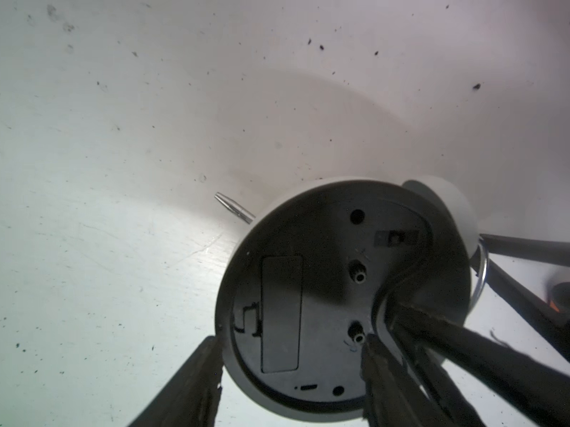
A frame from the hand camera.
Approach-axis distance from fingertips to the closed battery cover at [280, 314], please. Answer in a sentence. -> In the gripper's forward direction, the gap from the tips to the closed battery cover at [280, 314] measures 0.010 metres.
